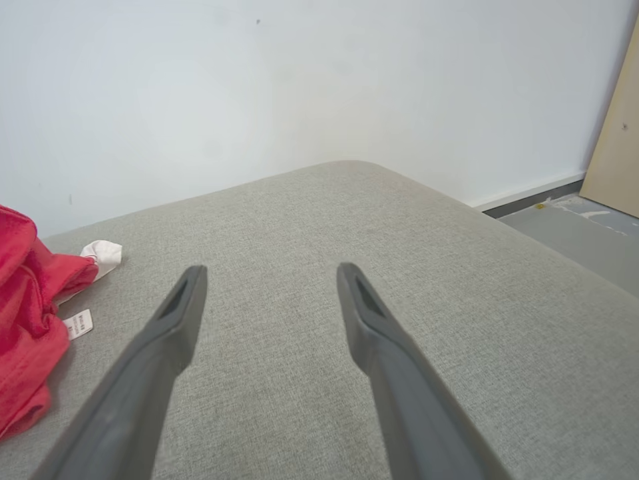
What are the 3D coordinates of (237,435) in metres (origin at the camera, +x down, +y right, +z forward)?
(0.102, -0.042, 0.157)

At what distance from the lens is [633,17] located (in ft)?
2.74

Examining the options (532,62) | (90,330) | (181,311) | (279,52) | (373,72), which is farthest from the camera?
(532,62)

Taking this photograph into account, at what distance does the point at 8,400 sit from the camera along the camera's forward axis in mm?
147

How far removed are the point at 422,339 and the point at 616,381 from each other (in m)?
0.10

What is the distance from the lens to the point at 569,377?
0.18m

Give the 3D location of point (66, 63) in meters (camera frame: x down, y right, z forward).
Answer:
(-0.267, -0.377, 0.455)

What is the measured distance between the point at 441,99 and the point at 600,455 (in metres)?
0.71

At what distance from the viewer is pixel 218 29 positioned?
0.52 metres

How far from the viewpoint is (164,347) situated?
0.07m

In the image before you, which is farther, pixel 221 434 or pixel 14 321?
pixel 14 321

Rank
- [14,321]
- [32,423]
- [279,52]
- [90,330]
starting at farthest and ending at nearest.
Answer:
[279,52] → [90,330] → [14,321] → [32,423]

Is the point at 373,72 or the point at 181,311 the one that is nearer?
the point at 181,311

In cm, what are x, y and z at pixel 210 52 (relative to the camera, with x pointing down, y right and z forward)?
(-30.5, -17.7, 52.9)

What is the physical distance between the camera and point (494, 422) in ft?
0.54

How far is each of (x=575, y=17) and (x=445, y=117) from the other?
367 millimetres

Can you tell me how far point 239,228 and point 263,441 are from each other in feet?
0.72

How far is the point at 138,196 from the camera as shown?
56.7 centimetres

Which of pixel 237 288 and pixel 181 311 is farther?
pixel 237 288

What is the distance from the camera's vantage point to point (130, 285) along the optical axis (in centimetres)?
25.6

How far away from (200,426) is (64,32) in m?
0.58

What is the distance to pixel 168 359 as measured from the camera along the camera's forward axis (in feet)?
0.24

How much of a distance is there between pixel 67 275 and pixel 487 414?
0.936ft
